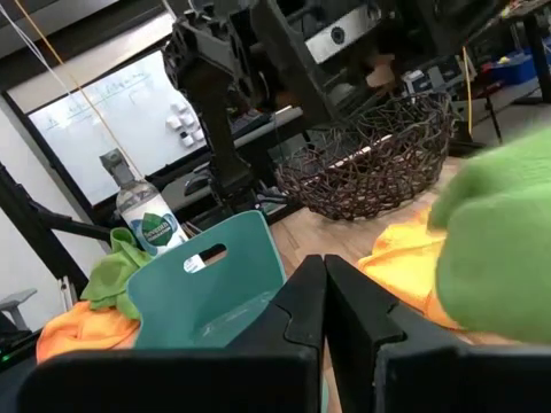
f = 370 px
the depth at point 157,145?
=> Around 3.60 metres.
Locate a bottle and estimate the distance from the camera (m).
=> 150,218, 0.64 metres
